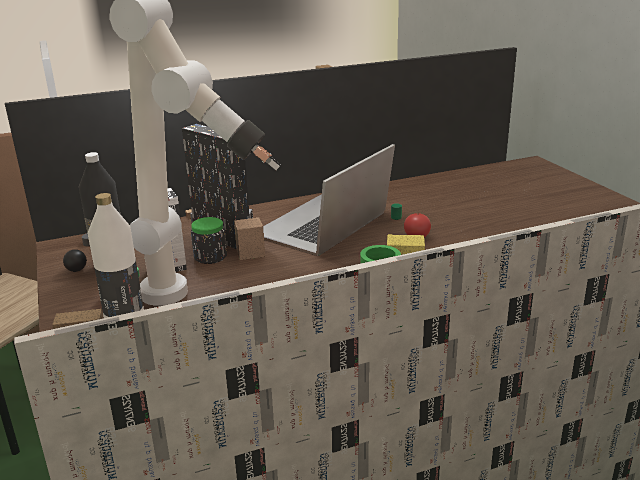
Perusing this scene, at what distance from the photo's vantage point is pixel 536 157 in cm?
248.1

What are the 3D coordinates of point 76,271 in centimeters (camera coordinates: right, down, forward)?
(-63.1, 8.2, 176.2)

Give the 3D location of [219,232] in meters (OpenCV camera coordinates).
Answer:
(-0.262, -0.020, 1.771)

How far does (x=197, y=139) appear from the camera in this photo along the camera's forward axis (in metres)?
1.807

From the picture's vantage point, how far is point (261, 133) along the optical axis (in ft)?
4.490

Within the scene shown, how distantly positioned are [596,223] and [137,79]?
1.055 metres

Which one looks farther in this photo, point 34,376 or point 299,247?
point 299,247

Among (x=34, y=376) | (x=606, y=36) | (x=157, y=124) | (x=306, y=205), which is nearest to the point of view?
(x=34, y=376)

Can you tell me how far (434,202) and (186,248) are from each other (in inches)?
30.77

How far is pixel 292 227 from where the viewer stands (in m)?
1.959

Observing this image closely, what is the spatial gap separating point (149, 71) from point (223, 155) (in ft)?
1.353

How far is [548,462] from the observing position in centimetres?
184.8

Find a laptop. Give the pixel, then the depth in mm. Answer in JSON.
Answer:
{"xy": [339, 208], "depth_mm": 1814}

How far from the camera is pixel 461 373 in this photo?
1580 millimetres

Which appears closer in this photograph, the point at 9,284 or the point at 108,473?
the point at 108,473

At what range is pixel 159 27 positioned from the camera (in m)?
1.333

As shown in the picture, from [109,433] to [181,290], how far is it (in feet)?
1.371

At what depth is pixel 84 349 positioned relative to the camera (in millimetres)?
1198
